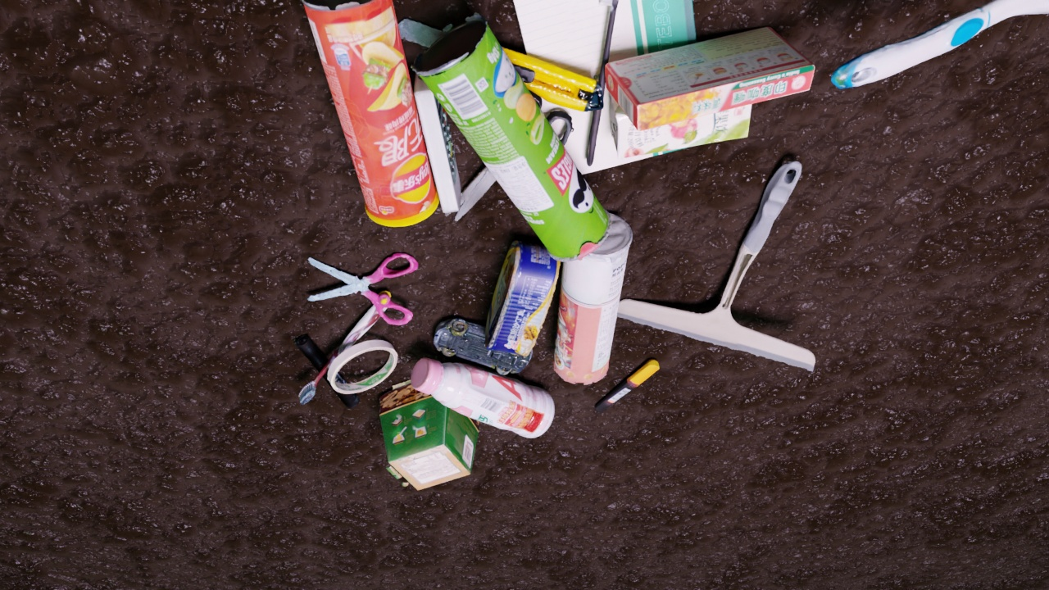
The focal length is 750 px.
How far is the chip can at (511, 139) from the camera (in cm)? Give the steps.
Edges: (443, 32), (600, 245)
Real span across the view: about 23.3 cm
Span in the image = sqrt((600 - 443)^2 + (245 - 32)^2) = 265 px
Depth = focal length * real span / span in the image = 750 * 23.3 / 265 = 65.9 cm
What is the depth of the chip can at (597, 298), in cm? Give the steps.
Edges: (608, 213), (576, 384)
Real span across the view: about 19.7 cm
Span in the image = sqrt((608 - 576)^2 + (384 - 213)^2) = 174 px
Depth = focal length * real span / span in the image = 750 * 19.7 / 174 = 84.9 cm
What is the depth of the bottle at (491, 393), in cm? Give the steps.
Edges: (411, 372), (552, 419)
Real span across the view: about 18.6 cm
Span in the image = sqrt((552 - 411)^2 + (419 - 372)^2) = 149 px
Depth = focal length * real span / span in the image = 750 * 18.6 / 149 = 93.6 cm
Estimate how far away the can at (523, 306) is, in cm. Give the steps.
Edges: (539, 245), (504, 352)
Real span across the view: about 12.5 cm
Span in the image = sqrt((539 - 504)^2 + (352 - 245)^2) = 113 px
Depth = focal length * real span / span in the image = 750 * 12.5 / 113 = 83.0 cm
